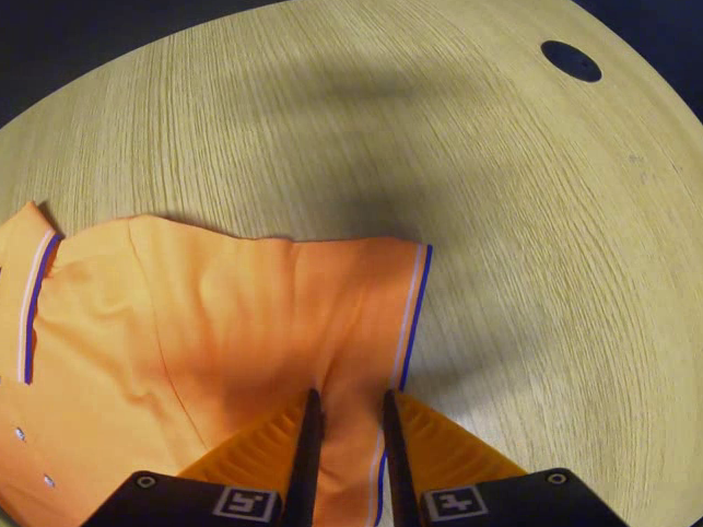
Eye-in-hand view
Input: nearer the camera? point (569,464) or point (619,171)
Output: Point (569,464)
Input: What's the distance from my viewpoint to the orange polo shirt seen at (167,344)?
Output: 141 mm
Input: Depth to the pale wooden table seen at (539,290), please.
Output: 148 mm
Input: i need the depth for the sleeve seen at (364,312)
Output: 148 mm
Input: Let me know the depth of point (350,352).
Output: 144 mm
